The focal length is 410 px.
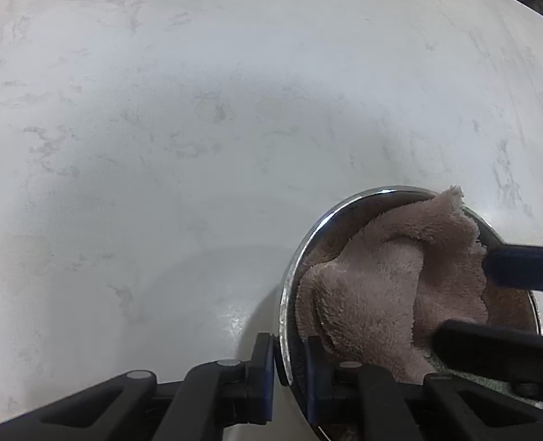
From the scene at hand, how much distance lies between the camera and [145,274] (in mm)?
203

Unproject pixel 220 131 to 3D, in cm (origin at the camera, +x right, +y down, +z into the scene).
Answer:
(-3.2, -5.5, 25.2)

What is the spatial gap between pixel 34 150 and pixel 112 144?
0.165 feet

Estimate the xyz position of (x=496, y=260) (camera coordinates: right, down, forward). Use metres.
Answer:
(0.090, 0.015, 0.147)

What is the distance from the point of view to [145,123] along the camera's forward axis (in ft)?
0.80

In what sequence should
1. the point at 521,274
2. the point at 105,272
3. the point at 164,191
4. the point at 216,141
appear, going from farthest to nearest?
the point at 216,141
the point at 164,191
the point at 105,272
the point at 521,274

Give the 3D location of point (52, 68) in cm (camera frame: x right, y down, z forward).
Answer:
(-15.5, -10.9, 24.9)

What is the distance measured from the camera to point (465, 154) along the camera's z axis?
296 millimetres

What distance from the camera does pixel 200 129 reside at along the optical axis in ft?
0.82

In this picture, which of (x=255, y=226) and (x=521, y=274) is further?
(x=255, y=226)

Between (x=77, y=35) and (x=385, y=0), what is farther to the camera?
(x=385, y=0)

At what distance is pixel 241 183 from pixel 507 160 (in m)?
0.23

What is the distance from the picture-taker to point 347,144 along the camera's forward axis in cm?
27.0

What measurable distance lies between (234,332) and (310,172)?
0.11m

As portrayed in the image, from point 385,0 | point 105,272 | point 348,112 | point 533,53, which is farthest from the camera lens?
point 533,53

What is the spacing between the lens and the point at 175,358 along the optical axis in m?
0.19

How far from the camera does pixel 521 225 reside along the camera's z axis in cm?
27.8

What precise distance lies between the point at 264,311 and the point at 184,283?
0.04m

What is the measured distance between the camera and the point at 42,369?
0.559 ft

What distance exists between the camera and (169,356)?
18.8 centimetres

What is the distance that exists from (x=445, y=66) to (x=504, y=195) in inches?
5.48

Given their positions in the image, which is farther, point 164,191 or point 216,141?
point 216,141

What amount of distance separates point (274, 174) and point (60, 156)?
130mm
